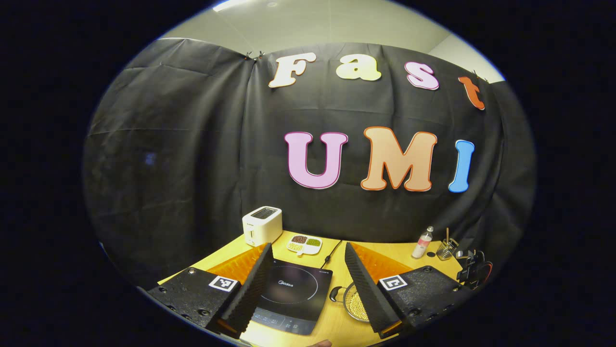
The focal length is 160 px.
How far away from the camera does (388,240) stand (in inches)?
26.57

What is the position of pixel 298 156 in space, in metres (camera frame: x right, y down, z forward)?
(-0.045, -0.110, 0.723)

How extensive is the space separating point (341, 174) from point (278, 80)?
714 mm

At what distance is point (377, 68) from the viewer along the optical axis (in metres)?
0.53

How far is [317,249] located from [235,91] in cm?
110.0

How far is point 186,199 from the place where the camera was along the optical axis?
56.7 cm

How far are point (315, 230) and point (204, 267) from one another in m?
0.59

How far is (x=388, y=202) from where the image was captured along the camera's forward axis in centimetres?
63.4

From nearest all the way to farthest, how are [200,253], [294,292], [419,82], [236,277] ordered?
[236,277] → [294,292] → [419,82] → [200,253]

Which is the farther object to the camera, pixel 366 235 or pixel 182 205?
pixel 366 235

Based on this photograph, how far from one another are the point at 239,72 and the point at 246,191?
0.91m

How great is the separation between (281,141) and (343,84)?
0.46 meters

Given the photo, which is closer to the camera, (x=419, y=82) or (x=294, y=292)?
(x=294, y=292)

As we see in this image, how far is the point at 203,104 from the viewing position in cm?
59.1

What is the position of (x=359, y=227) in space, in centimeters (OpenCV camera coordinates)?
(25.8, 28.9, 70.2)

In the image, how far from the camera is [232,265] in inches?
3.61

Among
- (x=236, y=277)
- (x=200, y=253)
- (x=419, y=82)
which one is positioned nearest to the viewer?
(x=236, y=277)

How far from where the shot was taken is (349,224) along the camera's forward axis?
0.71 meters

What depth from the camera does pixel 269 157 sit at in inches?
30.84

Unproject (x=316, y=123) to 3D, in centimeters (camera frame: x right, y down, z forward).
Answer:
(4.1, -28.1, 67.7)

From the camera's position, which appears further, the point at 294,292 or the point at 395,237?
the point at 395,237

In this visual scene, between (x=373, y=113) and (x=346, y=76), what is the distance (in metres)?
0.27

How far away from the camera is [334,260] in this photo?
1.852 ft
